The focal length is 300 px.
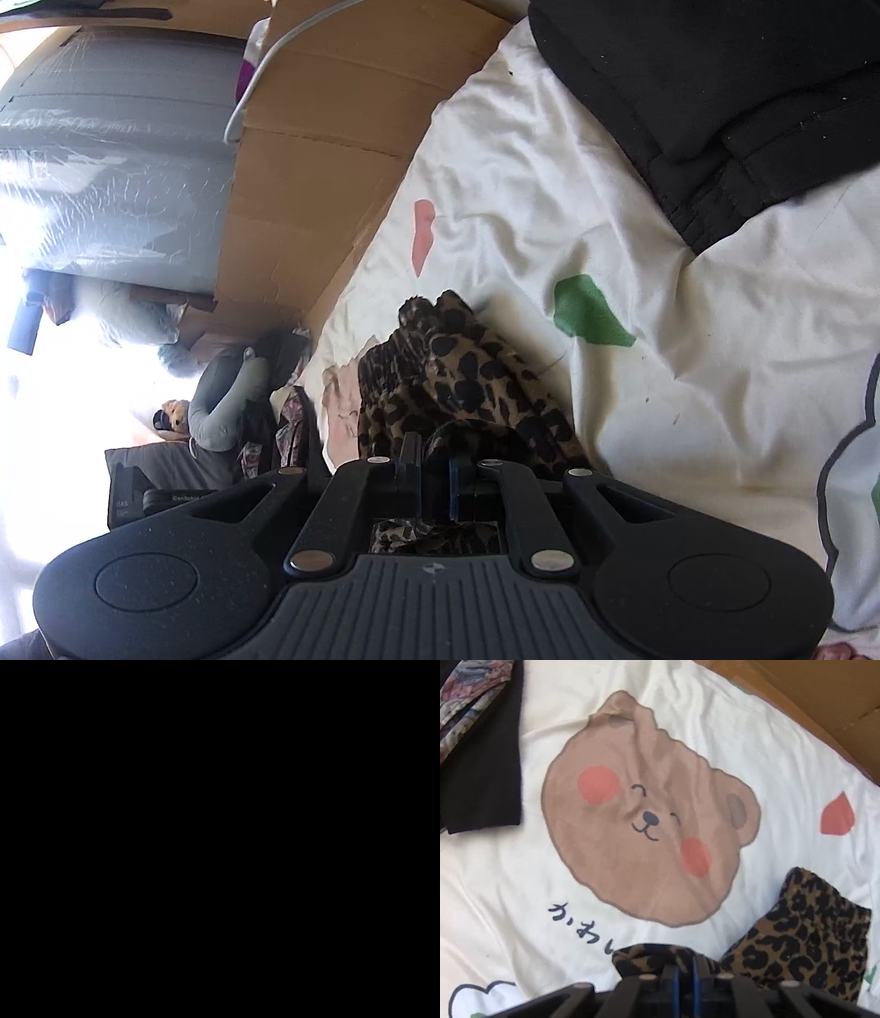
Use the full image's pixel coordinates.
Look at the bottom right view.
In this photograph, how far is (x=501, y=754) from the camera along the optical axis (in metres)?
0.201

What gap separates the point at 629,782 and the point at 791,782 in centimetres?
18.5

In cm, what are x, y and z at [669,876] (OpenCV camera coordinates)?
(0.8, 3.1, 24.7)

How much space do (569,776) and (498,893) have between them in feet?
0.353

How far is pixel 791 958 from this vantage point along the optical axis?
9.55 inches

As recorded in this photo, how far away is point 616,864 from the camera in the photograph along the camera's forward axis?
0.769ft

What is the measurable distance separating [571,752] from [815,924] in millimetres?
279

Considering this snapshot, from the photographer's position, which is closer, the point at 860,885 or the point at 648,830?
the point at 648,830

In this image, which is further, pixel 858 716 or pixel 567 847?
pixel 858 716

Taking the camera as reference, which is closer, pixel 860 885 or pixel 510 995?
pixel 510 995

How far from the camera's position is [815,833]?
0.312m

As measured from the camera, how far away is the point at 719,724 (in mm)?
293

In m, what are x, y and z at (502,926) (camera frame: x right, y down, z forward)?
(-0.124, 0.063, 0.202)

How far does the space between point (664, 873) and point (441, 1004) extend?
0.226 metres

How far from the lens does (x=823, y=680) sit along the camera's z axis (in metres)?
0.303

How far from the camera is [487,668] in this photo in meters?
0.190

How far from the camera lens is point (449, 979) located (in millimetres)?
176

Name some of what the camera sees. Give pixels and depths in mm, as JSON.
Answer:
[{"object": "bed", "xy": [726, 728], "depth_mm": 294}, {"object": "leopard-print garment", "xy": [807, 931], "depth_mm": 256}]
